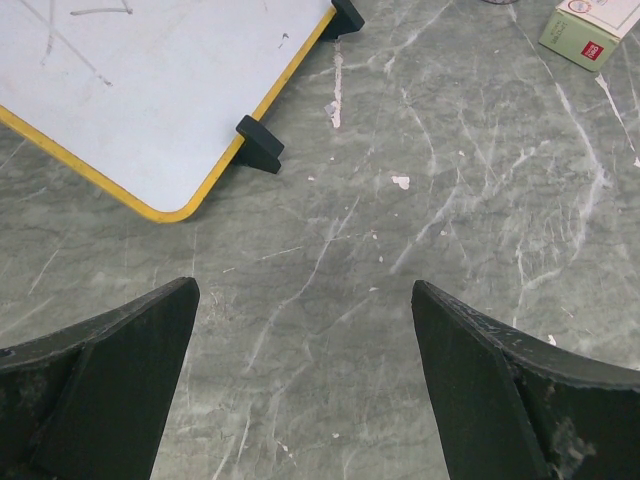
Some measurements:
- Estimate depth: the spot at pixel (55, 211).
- Around 25.4 centimetres
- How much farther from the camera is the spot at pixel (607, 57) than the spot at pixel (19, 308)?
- Around 8.7 centimetres
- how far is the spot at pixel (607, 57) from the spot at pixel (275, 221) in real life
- Around 29.9 centimetres
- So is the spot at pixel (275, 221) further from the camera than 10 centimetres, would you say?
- Yes
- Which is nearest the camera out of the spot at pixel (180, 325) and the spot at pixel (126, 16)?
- The spot at pixel (180, 325)
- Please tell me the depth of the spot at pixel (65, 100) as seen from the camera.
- Around 20.1 centimetres
